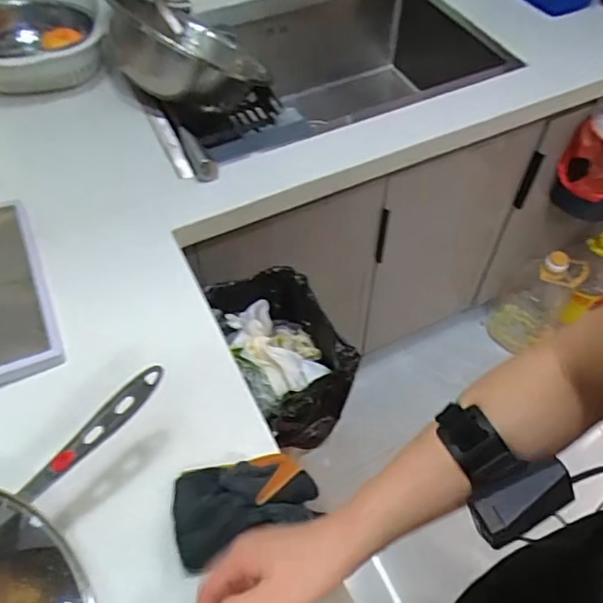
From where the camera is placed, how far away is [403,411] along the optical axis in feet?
4.650

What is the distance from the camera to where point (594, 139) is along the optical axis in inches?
40.13

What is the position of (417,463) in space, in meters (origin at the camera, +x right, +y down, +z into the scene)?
(0.085, 0.119, 0.397)

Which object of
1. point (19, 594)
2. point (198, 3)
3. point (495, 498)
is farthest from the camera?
point (198, 3)

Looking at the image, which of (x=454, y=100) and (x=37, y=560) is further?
(x=454, y=100)

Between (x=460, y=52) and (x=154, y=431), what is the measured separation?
1.264 m

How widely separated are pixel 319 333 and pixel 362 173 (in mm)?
257

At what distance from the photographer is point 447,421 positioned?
404 mm

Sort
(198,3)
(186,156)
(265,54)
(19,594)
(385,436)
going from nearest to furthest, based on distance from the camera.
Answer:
1. (19,594)
2. (186,156)
3. (198,3)
4. (265,54)
5. (385,436)

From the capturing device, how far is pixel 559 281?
1.305 metres

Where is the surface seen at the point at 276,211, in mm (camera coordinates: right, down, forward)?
(-37, -134, 806)

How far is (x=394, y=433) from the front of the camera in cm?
139.5

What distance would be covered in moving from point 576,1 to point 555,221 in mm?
514

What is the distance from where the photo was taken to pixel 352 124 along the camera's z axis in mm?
868

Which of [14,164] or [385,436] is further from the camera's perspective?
[385,436]

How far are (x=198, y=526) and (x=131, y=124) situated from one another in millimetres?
661

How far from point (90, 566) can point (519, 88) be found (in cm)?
95.8

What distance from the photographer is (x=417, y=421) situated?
4.611 feet

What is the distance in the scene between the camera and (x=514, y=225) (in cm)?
129.0

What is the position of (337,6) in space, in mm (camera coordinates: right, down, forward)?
(74, -604, 1097)

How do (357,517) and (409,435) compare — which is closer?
(357,517)

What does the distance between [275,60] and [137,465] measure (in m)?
0.903

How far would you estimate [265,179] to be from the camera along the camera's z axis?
851 mm
